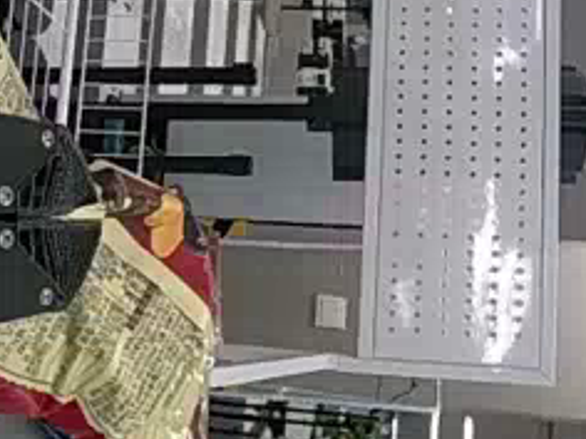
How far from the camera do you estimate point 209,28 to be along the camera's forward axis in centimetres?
445.3

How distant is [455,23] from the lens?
0.574 m

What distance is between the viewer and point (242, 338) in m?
2.279

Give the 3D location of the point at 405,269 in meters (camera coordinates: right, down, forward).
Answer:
(0.114, 0.050, 0.550)

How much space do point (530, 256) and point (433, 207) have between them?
0.349 feet

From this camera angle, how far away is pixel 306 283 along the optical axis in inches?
88.43

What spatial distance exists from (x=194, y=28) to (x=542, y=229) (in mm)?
3961

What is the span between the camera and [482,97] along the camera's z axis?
565 mm

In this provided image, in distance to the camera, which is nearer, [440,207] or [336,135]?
[440,207]

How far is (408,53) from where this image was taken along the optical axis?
0.574 meters

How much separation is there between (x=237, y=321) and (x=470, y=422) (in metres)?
1.670

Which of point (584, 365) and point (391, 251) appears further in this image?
point (584, 365)

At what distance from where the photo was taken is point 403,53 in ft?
1.888

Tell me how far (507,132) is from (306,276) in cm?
172.9

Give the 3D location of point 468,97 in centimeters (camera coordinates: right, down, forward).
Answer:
(18.3, -12.7, 56.5)

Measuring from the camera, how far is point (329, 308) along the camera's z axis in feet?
7.264

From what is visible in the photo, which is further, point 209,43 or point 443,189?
point 209,43

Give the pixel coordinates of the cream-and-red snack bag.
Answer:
[137, 353]
